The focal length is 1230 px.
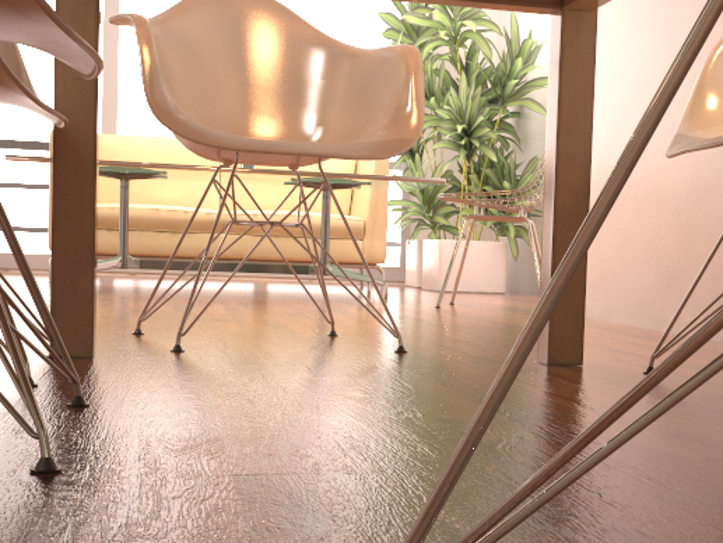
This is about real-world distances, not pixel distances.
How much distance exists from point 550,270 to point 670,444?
1057 millimetres

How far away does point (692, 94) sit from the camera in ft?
7.86

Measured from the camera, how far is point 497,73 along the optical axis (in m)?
7.10

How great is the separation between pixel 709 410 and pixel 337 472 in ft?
2.58

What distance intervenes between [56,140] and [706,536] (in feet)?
5.44

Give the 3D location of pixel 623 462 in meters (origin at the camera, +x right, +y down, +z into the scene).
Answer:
(0.28, 0.20, 1.29)

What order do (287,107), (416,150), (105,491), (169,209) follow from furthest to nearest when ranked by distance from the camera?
(416,150)
(169,209)
(287,107)
(105,491)

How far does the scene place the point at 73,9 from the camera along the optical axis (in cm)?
231

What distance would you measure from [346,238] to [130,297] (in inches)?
79.2

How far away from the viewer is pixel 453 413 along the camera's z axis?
1.66 m

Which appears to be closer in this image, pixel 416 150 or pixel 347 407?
pixel 347 407

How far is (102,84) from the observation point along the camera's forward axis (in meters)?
8.47

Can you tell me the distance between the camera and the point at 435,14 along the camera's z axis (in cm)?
700

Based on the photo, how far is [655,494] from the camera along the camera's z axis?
111 cm

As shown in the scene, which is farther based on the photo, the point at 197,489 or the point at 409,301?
the point at 409,301

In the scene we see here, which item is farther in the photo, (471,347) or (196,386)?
(471,347)

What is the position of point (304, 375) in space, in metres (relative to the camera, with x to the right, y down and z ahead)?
(-0.10, 0.18, 2.12)

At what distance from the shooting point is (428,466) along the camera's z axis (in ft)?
4.05

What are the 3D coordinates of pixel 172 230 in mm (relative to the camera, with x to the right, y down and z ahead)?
(-995, -214, 6724)

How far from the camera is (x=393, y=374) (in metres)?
2.18

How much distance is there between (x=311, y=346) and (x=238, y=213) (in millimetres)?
4071

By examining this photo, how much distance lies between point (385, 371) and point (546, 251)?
477 millimetres

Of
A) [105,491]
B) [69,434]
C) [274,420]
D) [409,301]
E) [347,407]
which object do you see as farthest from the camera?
[409,301]
